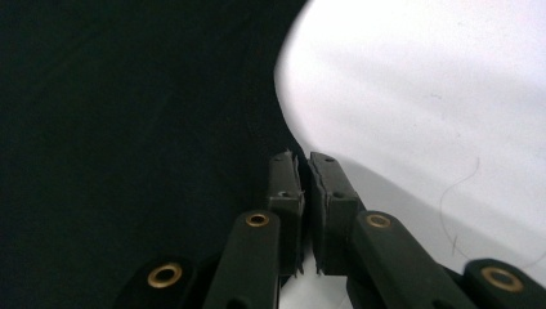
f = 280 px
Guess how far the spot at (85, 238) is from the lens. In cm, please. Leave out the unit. 10.3
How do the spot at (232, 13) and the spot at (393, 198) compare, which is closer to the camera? spot at (393, 198)
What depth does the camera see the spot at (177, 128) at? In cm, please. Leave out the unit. 11.9
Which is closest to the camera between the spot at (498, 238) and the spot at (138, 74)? spot at (498, 238)
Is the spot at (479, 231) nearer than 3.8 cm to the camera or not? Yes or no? No
